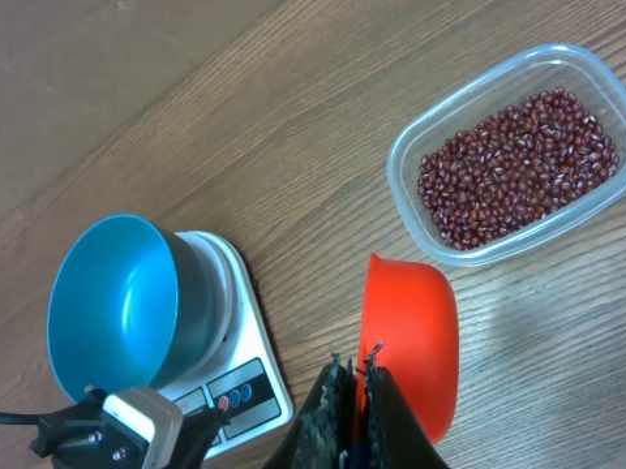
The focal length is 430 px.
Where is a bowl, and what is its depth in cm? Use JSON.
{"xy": [551, 65], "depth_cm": 28.6}
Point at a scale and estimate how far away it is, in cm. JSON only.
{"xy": [232, 382], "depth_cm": 39.3}
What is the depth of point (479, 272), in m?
0.34
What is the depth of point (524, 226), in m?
0.29
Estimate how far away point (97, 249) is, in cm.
40.6
